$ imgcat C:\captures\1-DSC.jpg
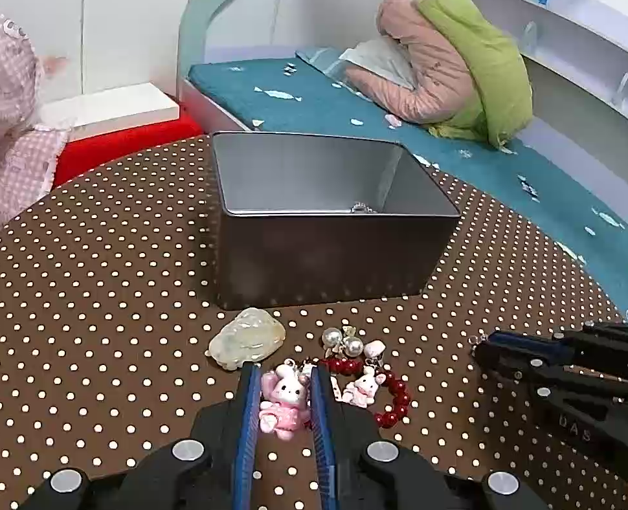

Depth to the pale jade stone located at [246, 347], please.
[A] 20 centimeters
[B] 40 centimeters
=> A
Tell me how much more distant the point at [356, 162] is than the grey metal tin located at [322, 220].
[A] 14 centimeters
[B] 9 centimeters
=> B
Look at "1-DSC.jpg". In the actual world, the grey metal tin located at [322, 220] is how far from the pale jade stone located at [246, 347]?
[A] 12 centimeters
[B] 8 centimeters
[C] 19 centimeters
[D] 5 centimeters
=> B
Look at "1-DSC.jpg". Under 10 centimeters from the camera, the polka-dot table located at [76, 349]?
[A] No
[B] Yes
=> A
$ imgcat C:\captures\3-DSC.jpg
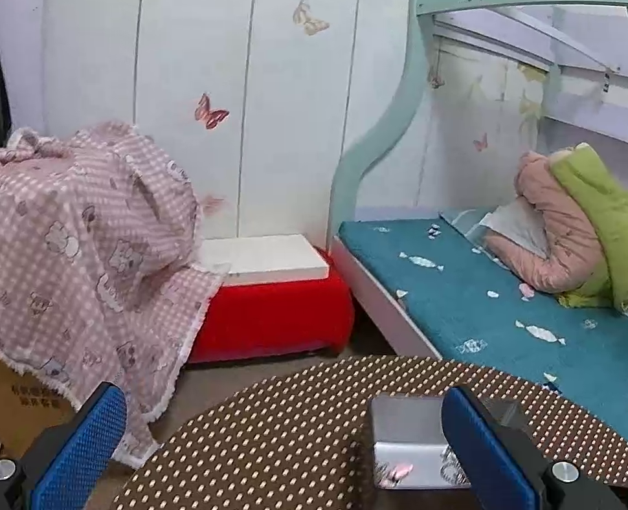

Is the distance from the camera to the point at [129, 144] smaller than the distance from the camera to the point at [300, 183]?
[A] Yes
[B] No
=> A
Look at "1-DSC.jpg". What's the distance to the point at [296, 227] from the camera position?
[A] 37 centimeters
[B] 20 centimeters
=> B
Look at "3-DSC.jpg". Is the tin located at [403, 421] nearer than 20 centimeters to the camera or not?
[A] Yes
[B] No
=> B
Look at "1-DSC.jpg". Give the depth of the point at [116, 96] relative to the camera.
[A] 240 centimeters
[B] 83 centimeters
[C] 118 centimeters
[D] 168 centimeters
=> C
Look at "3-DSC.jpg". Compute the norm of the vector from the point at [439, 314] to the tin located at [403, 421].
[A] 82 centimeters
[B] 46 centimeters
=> A
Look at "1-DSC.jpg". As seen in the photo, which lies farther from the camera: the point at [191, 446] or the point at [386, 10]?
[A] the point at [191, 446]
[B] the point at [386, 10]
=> B
